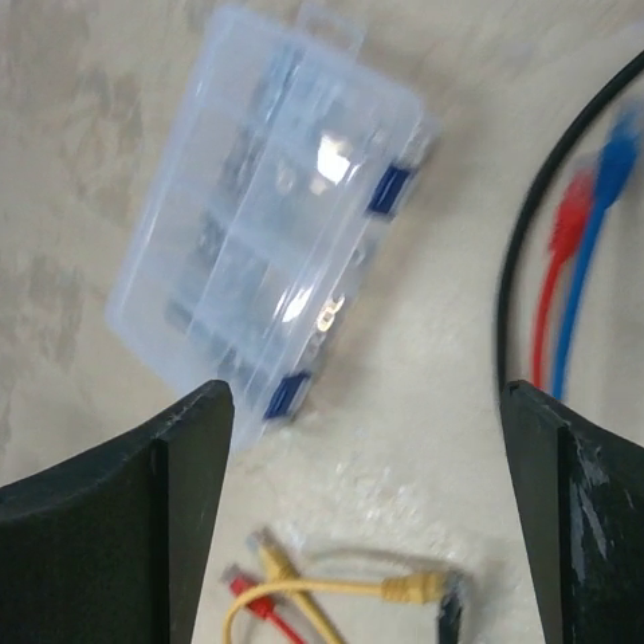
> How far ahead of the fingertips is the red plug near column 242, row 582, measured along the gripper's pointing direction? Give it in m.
Roughly 0.053 metres ahead of the tips.
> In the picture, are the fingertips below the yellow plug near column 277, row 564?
No.
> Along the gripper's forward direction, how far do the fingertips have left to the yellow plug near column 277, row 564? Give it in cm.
Around 5.4 centimetres forward.
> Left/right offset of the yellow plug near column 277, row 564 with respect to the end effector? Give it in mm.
Maybe 55 millimetres to the left.
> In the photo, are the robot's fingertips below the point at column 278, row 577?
No.
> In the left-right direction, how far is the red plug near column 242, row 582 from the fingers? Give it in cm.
Around 8.1 centimetres to the left.
